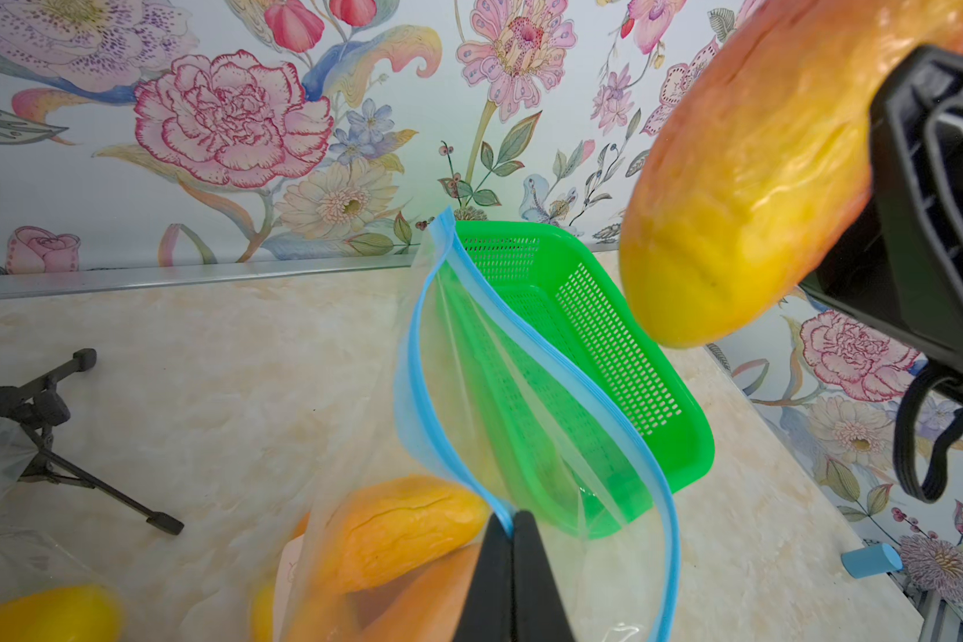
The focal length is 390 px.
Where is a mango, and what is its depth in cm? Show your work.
Position in the image: (753, 188)
Endpoints: (698, 78), (869, 189)
Size in pixels = sqrt((869 - 698)^2 + (189 - 78)^2) = 204 px
Real size ≈ 5.1 cm
Depth = focal length * real size / size in pixels = 390 * 5.1 / 204 = 9.7 cm
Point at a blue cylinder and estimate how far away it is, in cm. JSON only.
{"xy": [876, 559], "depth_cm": 52.3}
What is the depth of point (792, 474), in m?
0.628
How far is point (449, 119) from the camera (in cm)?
47.6
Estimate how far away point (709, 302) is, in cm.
10.5
